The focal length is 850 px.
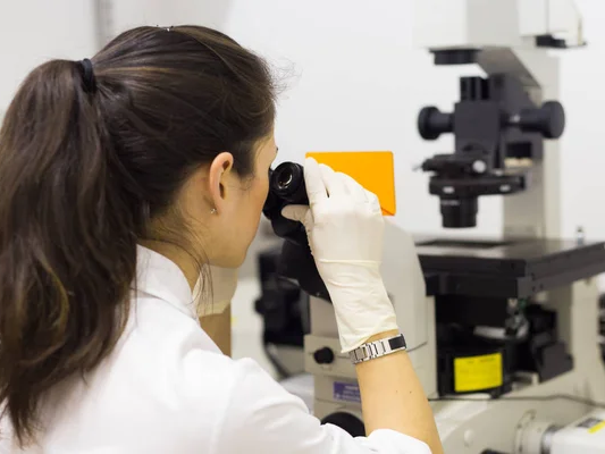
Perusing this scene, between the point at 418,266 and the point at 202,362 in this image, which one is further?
the point at 418,266

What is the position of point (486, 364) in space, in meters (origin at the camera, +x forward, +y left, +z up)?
(1.46, -0.32, -0.24)

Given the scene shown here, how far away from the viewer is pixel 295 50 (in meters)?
2.64

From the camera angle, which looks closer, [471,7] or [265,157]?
[265,157]

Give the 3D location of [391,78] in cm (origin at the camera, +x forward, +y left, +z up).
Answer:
(246, -26, 43)

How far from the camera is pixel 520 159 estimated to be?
1.73m

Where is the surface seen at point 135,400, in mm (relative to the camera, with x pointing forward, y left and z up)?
(908, 177, -184)

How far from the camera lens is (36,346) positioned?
0.93m

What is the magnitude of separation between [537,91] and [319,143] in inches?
40.5

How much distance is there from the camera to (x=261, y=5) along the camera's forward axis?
2.70m

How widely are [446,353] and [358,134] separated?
121 centimetres

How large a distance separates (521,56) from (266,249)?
4.21ft

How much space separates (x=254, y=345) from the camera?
2548 millimetres

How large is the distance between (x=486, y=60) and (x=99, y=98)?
90 centimetres

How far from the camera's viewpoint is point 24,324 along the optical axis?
924 millimetres

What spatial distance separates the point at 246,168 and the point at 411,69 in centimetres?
145

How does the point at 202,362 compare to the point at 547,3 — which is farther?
the point at 547,3

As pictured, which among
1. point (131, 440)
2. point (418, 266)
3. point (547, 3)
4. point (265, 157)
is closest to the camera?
point (131, 440)

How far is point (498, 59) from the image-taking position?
64.1 inches

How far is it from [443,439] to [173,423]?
0.57 meters

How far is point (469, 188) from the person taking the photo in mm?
1511

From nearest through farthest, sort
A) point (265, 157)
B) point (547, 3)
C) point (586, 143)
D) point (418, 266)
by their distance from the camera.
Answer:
point (265, 157)
point (418, 266)
point (547, 3)
point (586, 143)

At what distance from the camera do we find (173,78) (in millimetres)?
978
